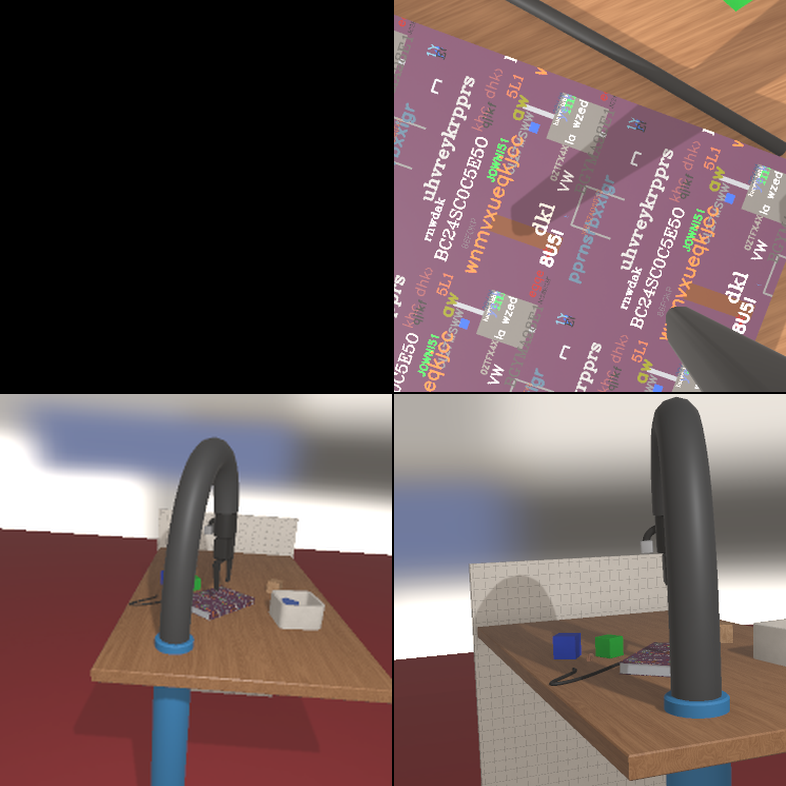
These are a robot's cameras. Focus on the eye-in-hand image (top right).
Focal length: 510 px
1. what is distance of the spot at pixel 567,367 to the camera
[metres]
The depth is 0.191 metres.
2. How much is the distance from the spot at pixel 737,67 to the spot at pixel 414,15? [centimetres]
Roughly 12.9 centimetres.
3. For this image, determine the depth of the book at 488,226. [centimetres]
Depth: 18.3 centimetres.
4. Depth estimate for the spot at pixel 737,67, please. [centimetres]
Estimated at 20.7 centimetres.
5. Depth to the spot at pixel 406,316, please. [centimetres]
About 18.3 centimetres from the camera.
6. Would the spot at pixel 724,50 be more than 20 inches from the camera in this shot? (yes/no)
No.
